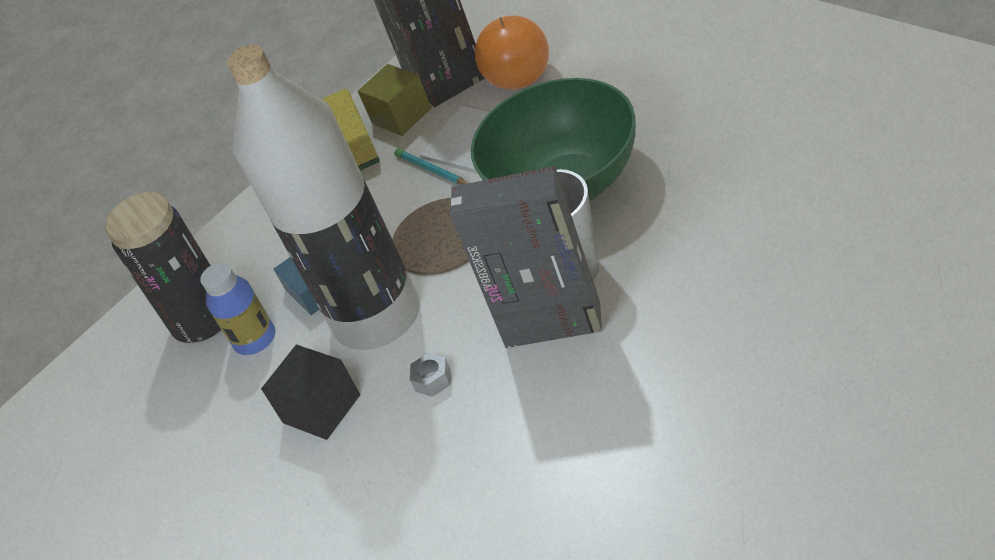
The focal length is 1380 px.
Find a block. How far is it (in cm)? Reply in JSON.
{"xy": [311, 391], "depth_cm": 118.1}
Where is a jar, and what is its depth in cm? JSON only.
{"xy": [163, 263], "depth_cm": 125.9}
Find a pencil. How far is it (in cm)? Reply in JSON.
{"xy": [429, 166], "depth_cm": 141.2}
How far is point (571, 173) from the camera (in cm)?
121.5
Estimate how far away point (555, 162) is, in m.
1.37
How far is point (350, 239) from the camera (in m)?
1.18
